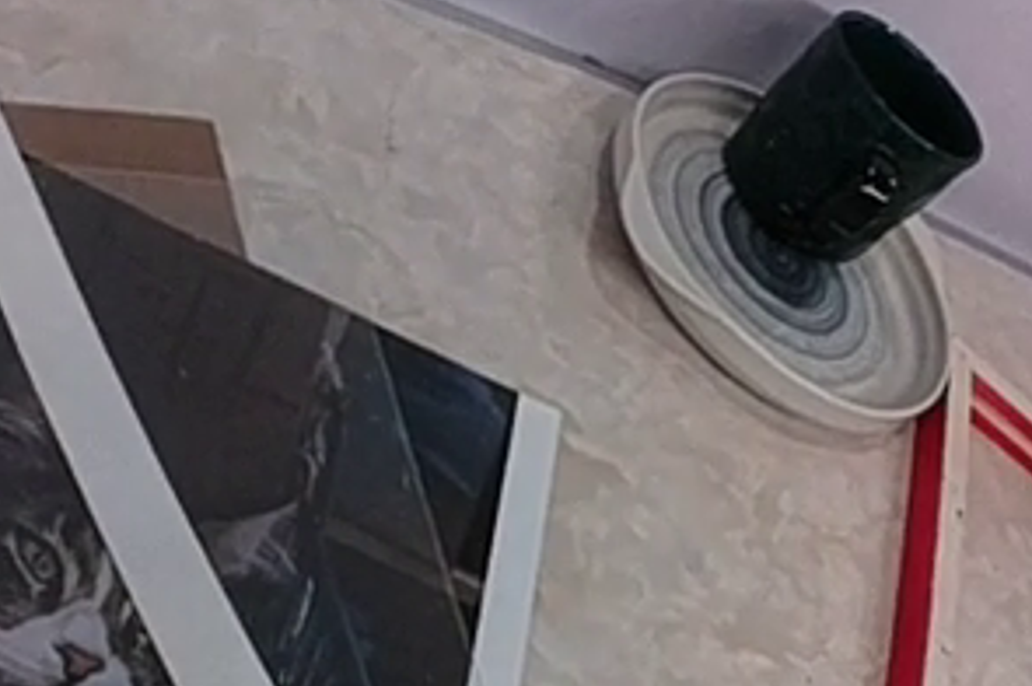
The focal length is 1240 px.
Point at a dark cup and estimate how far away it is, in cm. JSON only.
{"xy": [858, 134], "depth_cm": 48.5}
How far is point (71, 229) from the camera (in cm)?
34.9
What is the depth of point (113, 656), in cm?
29.5
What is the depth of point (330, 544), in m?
0.34
